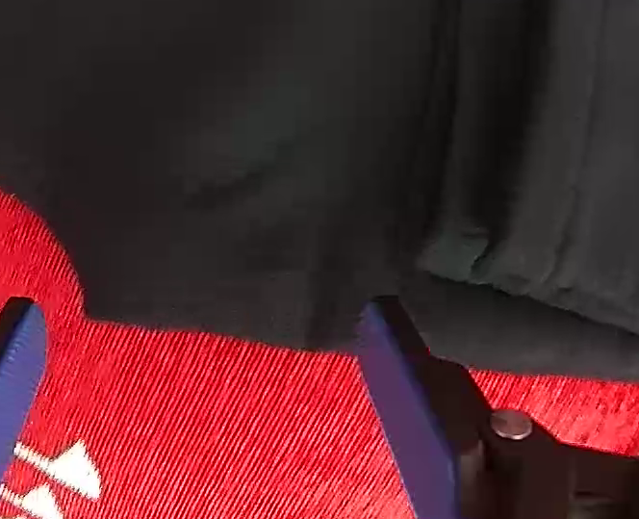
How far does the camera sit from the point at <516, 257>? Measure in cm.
14.2
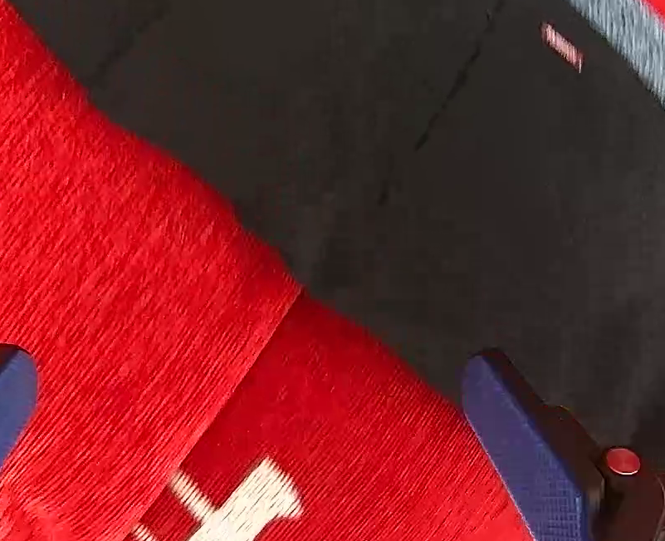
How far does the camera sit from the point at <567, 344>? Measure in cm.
18.5
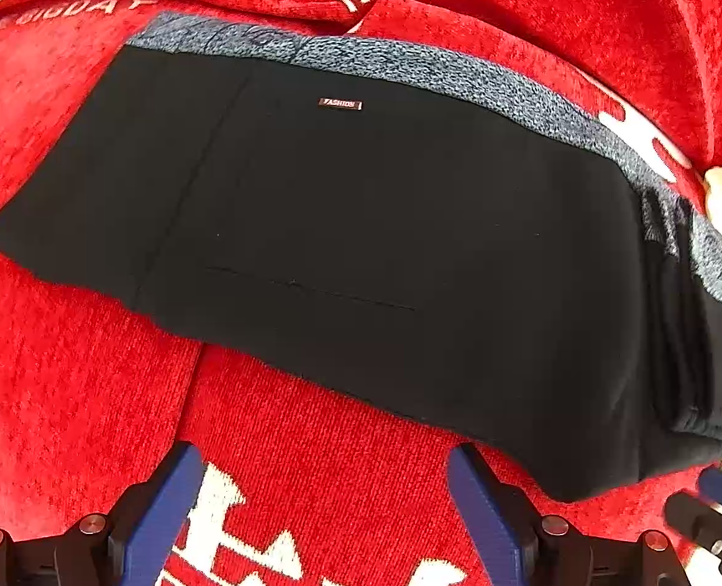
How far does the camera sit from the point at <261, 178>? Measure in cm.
17.0
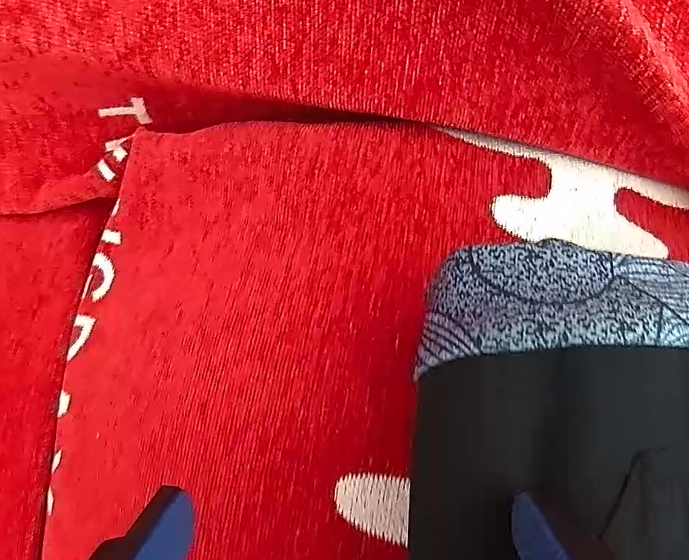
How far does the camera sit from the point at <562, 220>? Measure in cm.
22.2
